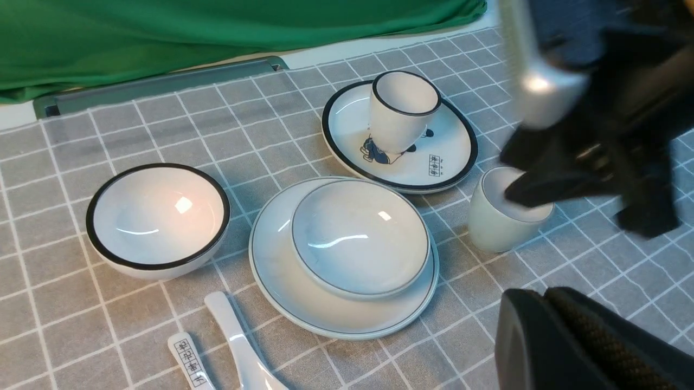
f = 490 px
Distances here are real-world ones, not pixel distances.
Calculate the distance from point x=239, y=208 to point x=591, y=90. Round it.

Approx. 0.35 meters

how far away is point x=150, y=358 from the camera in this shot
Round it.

Approx. 0.39 meters

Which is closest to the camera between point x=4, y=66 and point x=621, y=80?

Point x=621, y=80

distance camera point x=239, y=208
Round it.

Approx. 0.50 meters

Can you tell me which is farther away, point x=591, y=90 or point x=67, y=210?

Point x=67, y=210

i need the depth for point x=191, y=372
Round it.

Approx. 0.39 meters

